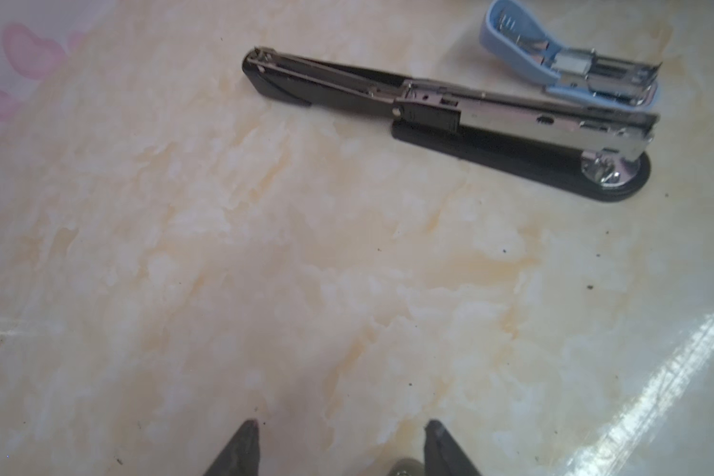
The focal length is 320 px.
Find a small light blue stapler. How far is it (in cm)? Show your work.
Position in the image: (582, 77)
Edges: (483, 22), (653, 102)
Apparent size = √((653 − 483)² + (102 − 22)²) = 188 px
Real size ≈ 11.2 cm
Depth = focal length × real size / apparent size = 320 × 11.2 / 188 = 19.1 cm
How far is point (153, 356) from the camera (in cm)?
24.8
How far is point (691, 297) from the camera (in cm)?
16.6
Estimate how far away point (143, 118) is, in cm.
32.4
